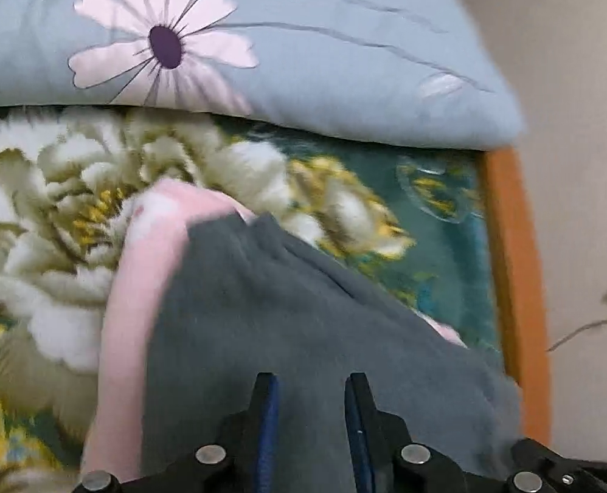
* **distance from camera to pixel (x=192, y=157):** 238 millimeters
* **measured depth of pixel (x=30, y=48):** 154 millimeters
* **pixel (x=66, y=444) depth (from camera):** 156 millimeters
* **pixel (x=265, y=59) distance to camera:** 225 millimeters
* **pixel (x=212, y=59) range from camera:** 208 millimeters
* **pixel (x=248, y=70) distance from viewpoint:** 222 millimeters
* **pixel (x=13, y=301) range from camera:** 163 millimeters
